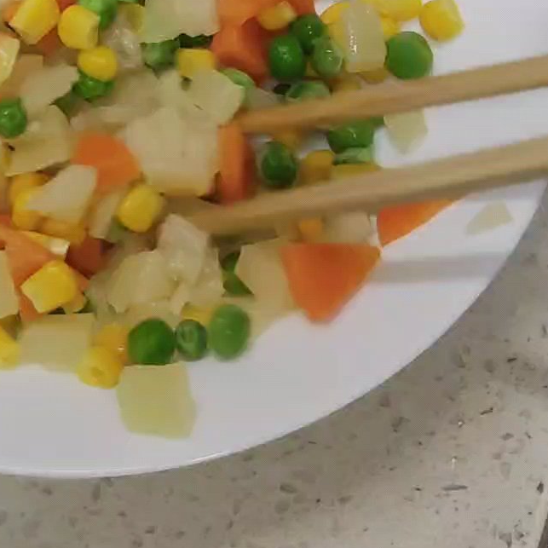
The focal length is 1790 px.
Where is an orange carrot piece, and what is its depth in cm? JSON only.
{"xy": [326, 275], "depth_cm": 33.3}
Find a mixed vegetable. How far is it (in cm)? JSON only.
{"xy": [66, 43], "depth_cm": 36.3}
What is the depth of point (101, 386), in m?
0.333
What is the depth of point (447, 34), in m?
0.363
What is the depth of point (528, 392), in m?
0.374
